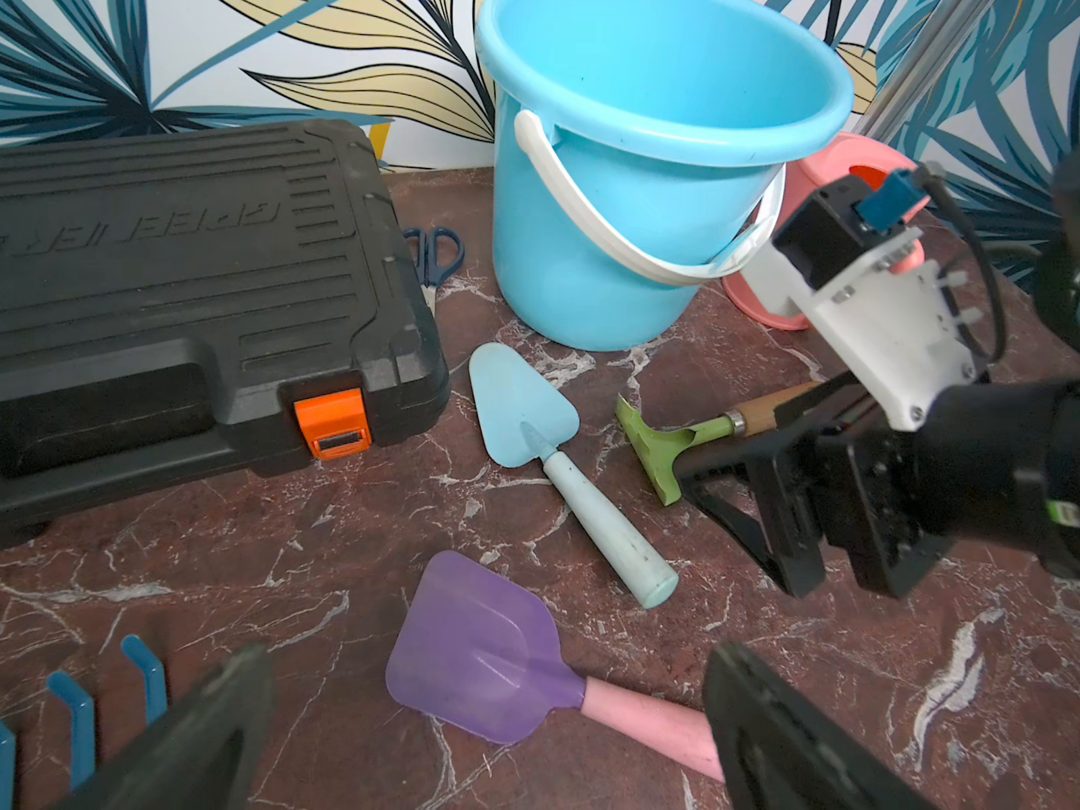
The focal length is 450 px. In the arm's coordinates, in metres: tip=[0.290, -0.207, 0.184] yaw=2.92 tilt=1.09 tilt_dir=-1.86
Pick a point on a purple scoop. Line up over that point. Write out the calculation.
Purple scoop: at (477, 667)
Going straight down, the gripper lands at: (446, 711)
Error right in the picture ≈ 0.016 m
Error up in the picture ≈ 0.019 m
Picture right, in the arm's axes = (cos(yaw), sin(yaw)) = (cos(2.92), sin(2.92)) = (-0.976, 0.220)
Picture up, in the arm's axes = (-sin(yaw), cos(yaw)) = (-0.220, -0.976)
Move = error right * picture right + error up * picture up = 0.016 * (-0.976, 0.220) + 0.019 * (-0.220, -0.976) = (-0.020, -0.015) m
Goal = tip + move = (0.290, -0.207) + (-0.020, -0.015) = (0.270, -0.222) m
Length of the move = sqrt((-0.020)^2 + (-0.015)^2) = 0.025 m
Lined up before the move (within 0.02 m)? 0.025 >= 0.02, so no
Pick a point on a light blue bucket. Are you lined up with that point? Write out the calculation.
Light blue bucket: at (661, 102)
Going straight down, the gripper lands at: (446, 711)
Error right in the picture ≈ 0.146 m
Error up in the picture ≈ 0.377 m
Picture right, in the arm's axes = (cos(yaw), sin(yaw)) = (cos(2.92), sin(2.92)) = (-0.976, 0.220)
Picture up, in the arm's axes = (-sin(yaw), cos(yaw)) = (-0.220, -0.976)
Move = error right * picture right + error up * picture up = 0.146 * (-0.976, 0.220) + 0.377 * (-0.220, -0.976) = (-0.225, -0.336) m
Goal = tip + move = (0.290, -0.207) + (-0.225, -0.336) = (0.065, -0.543) m
Length of the move = sqrt((-0.225)^2 + (-0.336)^2) = 0.404 m
Lined up (within 0.02 m)? 0.404 >= 0.02, so no
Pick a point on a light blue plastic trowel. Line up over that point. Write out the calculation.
Light blue plastic trowel: at (526, 412)
Going straight down, the gripper lands at: (446, 711)
Error right in the picture ≈ 0.051 m
Error up in the picture ≈ 0.175 m
Picture right, in the arm's axes = (cos(yaw), sin(yaw)) = (cos(2.92), sin(2.92)) = (-0.976, 0.220)
Picture up, in the arm's axes = (-sin(yaw), cos(yaw)) = (-0.220, -0.976)
Move = error right * picture right + error up * picture up = 0.051 * (-0.976, 0.220) + 0.175 * (-0.220, -0.976) = (-0.088, -0.160) m
Goal = tip + move = (0.290, -0.207) + (-0.088, -0.160) = (0.202, -0.367) m
Length of the move = sqrt((-0.088)^2 + (-0.160)^2) = 0.183 m
Lined up before the move (within 0.02 m)? 0.183 >= 0.02, so no
